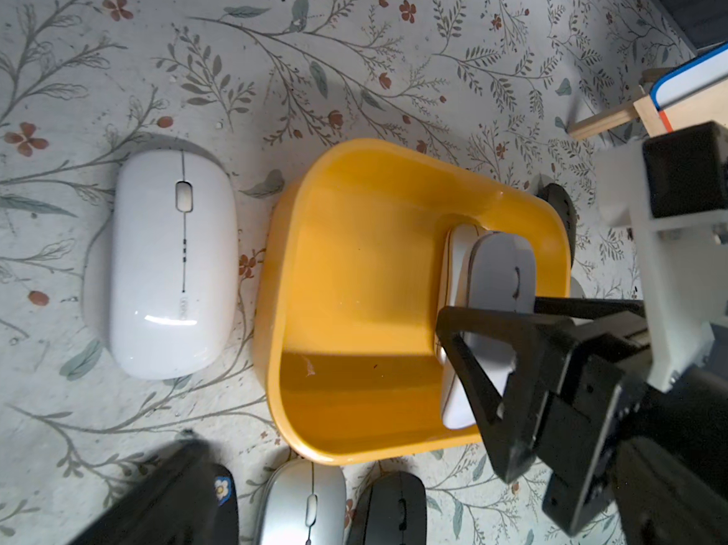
From the camera's view, does the white mouse at column 173, row 270 sit left or right of the gripper? Answer in JSON.
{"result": "left"}

The gripper should back off from the black mouse at column 389, row 532; which way should it move sideways? Answer in JSON.
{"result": "right"}

which way does the white mouse at column 173, row 270 move in the image to get to the silver mouse at column 302, row 522, up or down? Answer in JSON.
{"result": "down"}

Looking at the picture, would you say the silver mouse at column 302, row 522 is left or right of the white mouse at column 173, row 270? Answer in JSON.
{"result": "right"}

Considering only the image's vertical axis, to reach the white mouse at column 173, row 270, which way does the black mouse at column 389, row 532 need to move? Answer in JSON.
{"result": "up"}

Looking at this image, if the gripper moves 30 cm forward, will the fingertips travel beyond the white mouse at column 173, row 270? Answer in JSON.
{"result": true}

